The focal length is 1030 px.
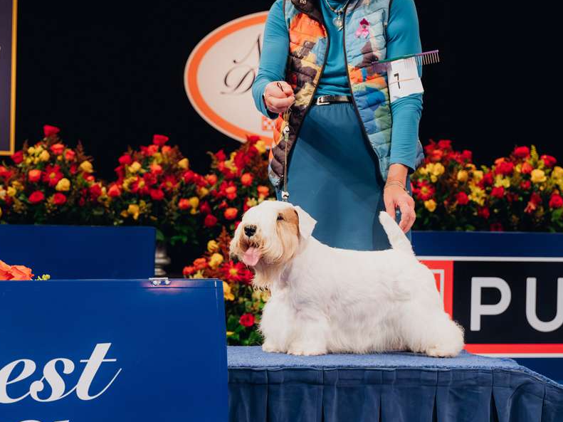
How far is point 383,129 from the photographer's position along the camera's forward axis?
10.0ft

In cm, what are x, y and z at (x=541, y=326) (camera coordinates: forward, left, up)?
(517, -128, -57)

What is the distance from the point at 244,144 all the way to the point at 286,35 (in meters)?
2.51

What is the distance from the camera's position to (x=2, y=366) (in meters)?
2.27

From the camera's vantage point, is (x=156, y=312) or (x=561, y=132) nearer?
(x=156, y=312)

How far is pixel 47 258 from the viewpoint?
4.59 m

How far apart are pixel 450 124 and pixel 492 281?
185 centimetres

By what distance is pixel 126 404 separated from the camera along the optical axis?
239 centimetres

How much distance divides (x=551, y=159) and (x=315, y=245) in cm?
303

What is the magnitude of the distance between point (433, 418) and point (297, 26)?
1226 mm

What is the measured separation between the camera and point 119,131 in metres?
6.24

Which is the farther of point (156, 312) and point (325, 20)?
point (325, 20)

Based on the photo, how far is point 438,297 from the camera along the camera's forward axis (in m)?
3.04

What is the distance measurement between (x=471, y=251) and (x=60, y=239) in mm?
1979

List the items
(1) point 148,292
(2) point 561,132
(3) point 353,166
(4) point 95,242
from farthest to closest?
(2) point 561,132 > (4) point 95,242 > (3) point 353,166 > (1) point 148,292

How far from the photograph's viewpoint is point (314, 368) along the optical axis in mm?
2684

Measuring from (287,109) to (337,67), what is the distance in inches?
8.2

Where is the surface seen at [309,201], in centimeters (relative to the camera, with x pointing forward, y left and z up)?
(312, -8, 3)

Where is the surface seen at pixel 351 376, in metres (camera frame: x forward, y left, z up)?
(2.70, -0.18, -0.43)

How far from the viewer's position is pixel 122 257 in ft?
15.4

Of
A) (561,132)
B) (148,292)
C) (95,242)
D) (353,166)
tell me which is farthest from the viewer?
(561,132)

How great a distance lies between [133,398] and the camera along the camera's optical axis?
2.40 meters

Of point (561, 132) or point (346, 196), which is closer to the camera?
point (346, 196)
